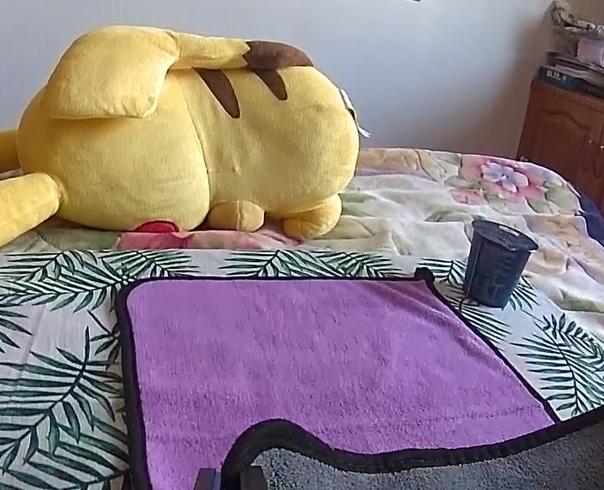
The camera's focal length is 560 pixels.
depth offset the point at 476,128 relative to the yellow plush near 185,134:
1245 millimetres
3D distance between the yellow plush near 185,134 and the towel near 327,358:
296 millimetres
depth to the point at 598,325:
564 millimetres
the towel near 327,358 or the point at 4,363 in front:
the point at 4,363
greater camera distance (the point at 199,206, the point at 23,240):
the point at 199,206
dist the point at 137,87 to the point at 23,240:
179 millimetres
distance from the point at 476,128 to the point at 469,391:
1596 millimetres
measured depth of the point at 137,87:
498 millimetres
